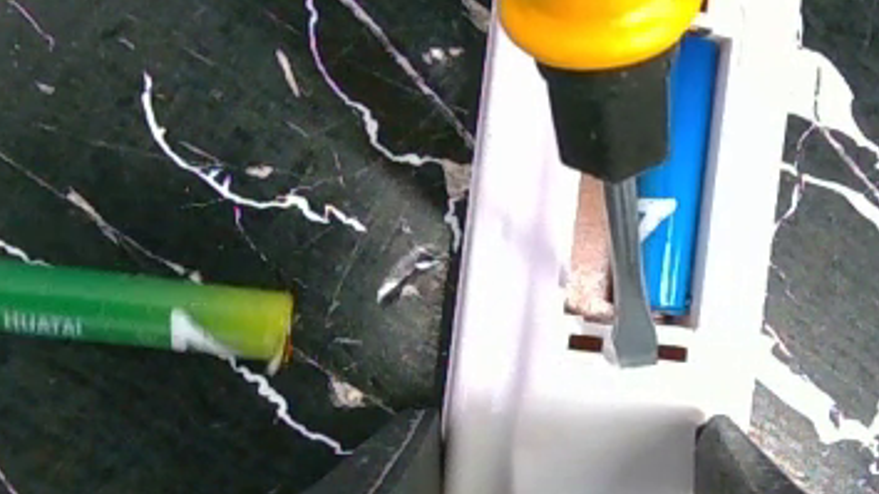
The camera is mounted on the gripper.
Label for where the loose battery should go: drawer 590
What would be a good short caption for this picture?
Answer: Screwdriver over an open battery compartment
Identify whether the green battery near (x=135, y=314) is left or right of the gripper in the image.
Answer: left
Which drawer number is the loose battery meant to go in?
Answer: Drawer 590
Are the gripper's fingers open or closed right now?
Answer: Open, around the white object
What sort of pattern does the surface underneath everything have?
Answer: It is dark with white, marble-like veins running across it.
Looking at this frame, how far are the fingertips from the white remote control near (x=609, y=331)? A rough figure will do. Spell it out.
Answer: two centimetres
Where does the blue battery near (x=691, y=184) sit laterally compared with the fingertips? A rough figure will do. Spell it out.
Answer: right by two centimetres
